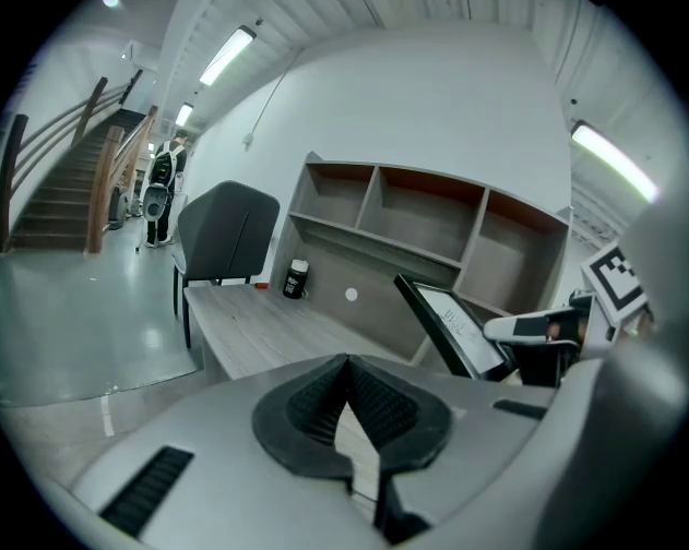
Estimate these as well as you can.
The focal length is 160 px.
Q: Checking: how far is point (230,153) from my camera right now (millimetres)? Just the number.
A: 1218
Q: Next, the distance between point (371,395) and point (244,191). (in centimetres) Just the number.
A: 68.1
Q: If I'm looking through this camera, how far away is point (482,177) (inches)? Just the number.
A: 15.5
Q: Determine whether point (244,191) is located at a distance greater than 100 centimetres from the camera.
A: no
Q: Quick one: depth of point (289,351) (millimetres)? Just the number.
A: 375
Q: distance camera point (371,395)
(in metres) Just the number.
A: 0.080
